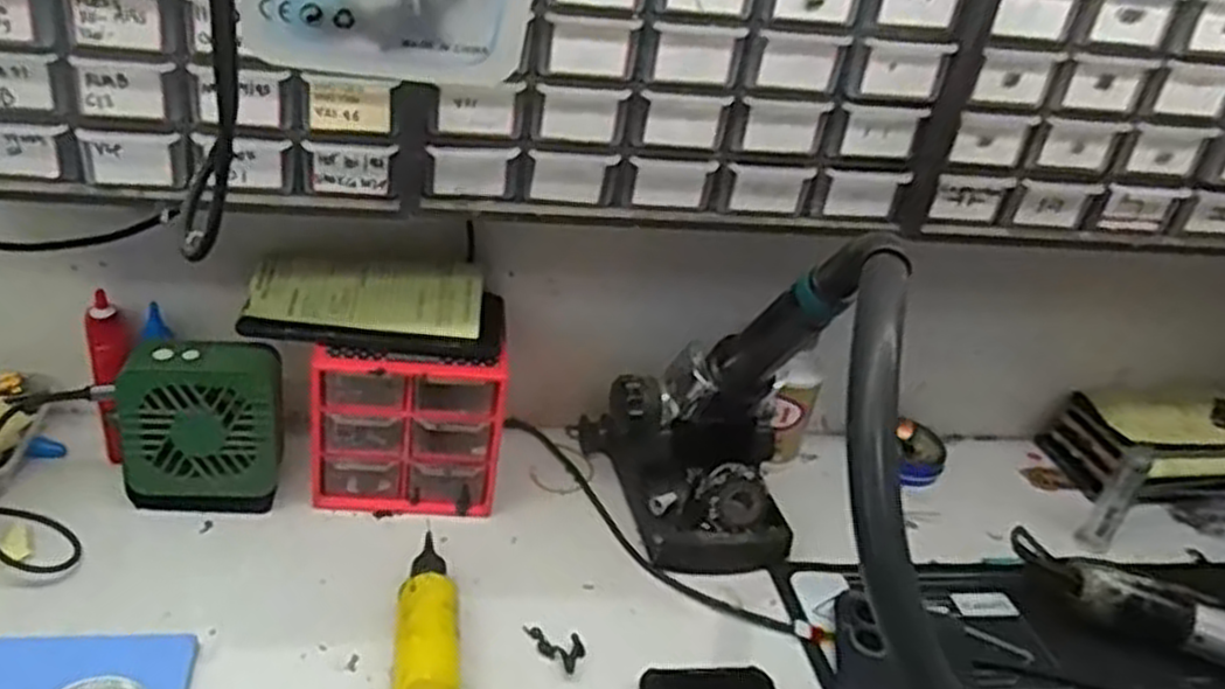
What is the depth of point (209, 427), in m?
0.57
